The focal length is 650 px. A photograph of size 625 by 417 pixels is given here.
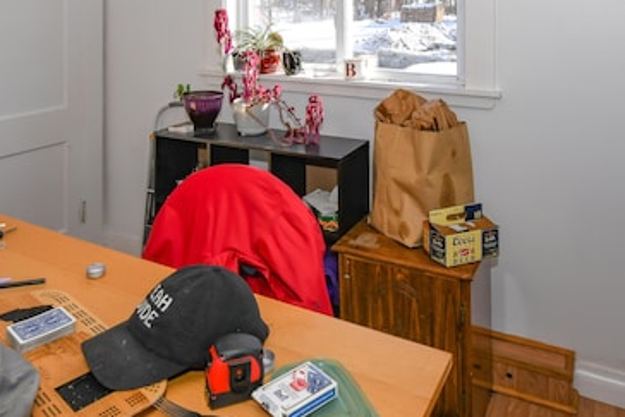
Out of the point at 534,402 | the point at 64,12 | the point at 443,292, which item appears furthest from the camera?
the point at 64,12

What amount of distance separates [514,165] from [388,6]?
0.91 meters

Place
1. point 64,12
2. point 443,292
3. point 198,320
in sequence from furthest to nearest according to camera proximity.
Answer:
point 64,12, point 443,292, point 198,320

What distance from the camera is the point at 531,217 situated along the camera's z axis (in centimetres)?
274

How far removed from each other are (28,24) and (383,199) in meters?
2.10

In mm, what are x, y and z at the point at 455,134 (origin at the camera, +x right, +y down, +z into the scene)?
(523, -276, 2454)

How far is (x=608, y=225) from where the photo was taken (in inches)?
103

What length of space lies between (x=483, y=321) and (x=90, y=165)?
2.33m

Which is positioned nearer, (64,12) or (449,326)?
(449,326)

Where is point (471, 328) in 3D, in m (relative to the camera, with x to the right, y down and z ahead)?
(0.54, 0.41, 2.36)

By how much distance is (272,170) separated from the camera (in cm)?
280

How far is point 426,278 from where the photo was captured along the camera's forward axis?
2.34m

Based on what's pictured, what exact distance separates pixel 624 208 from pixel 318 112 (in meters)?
1.23

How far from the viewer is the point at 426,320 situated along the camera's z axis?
2.37 meters

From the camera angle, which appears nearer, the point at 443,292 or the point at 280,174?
the point at 443,292

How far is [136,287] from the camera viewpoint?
154cm

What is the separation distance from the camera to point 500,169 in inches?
108

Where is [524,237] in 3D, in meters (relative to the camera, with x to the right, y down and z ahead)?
(0.85, 0.11, 2.77)

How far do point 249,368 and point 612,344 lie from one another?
6.66ft

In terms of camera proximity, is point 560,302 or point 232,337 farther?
point 560,302

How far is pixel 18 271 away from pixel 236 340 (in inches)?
28.4

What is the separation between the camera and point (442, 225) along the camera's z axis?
2.37 meters

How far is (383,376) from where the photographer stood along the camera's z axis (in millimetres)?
1255
